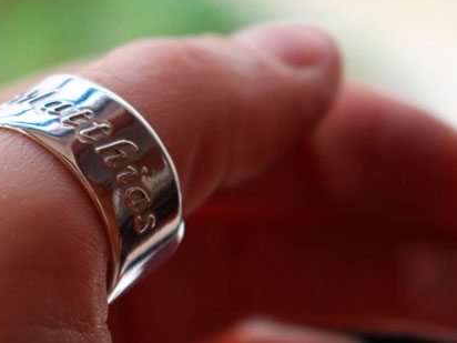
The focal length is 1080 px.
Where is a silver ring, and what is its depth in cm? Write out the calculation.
Pixel: (105, 165)
Endpoints: (39, 83), (172, 250)
Size in the image = √((172 − 39)² + (250 − 83)²) = 213 px
Real size ≈ 2.0 cm
Depth = focal length × real size / size in the image = 1080 × 2.0 / 213 = 10.1 cm
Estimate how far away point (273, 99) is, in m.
0.126
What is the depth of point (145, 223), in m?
0.101
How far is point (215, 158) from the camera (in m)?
0.118
